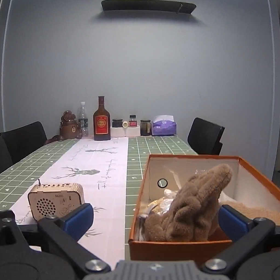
Operator: What's the depth of the tissue pack at x=164, y=128 in this frame? (Unit: metres)
Robot: 1.256
Operator: Compare the depth of the brown plush toy at x=192, y=205 and the wooden radio at x=56, y=200. Which is farther?
Robot: wooden radio
Operator: Say the depth of the tan cloth at x=255, y=211. (Unit: metres)
Robot: 0.243
Operator: Length of the straight line joining the tan cloth at x=255, y=211 and the tissue pack at x=164, y=128? (Unit: metres)
Robot: 1.028
Operator: how far is pixel x=222, y=49 from the orange box at x=269, y=189 in real life
(Unit: metres)
Robot: 1.275
